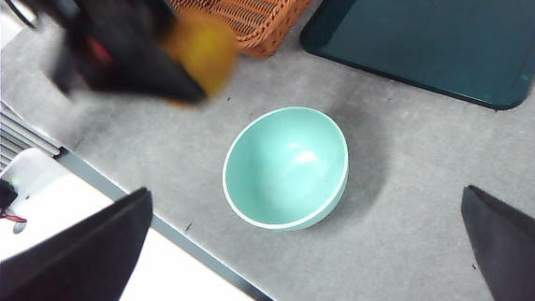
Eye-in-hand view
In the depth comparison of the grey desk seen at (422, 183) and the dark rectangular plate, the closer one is the grey desk.
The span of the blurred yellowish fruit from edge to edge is 2.0 inches.
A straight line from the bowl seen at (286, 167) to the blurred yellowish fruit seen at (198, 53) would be 8.1 inches long.
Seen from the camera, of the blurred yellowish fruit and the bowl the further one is the bowl.
